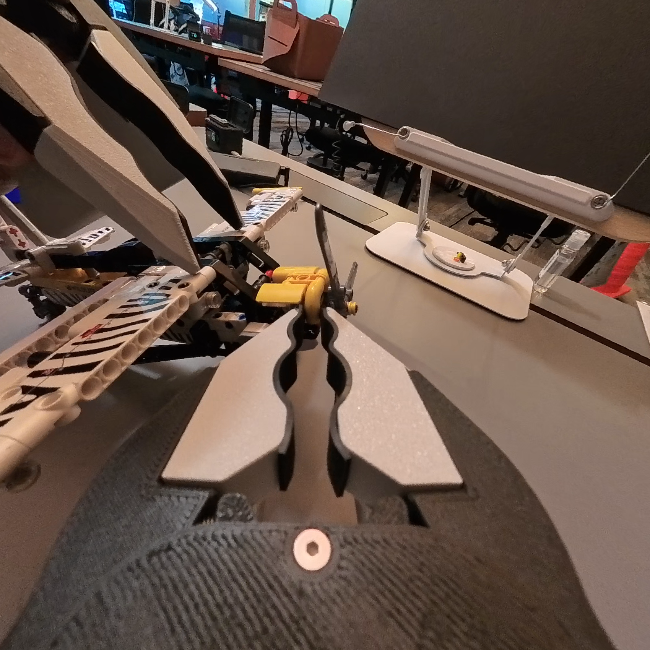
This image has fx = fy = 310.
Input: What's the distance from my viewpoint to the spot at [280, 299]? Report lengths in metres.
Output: 0.154
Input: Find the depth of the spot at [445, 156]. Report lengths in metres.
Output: 0.326
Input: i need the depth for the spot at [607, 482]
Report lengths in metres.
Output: 0.228
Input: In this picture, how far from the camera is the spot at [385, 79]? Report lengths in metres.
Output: 0.359
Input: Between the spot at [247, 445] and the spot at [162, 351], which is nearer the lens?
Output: spot at [247, 445]
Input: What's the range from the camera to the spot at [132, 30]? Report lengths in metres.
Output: 2.310
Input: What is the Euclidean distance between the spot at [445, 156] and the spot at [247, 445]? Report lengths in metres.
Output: 0.353
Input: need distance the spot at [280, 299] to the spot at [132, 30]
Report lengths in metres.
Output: 3.350
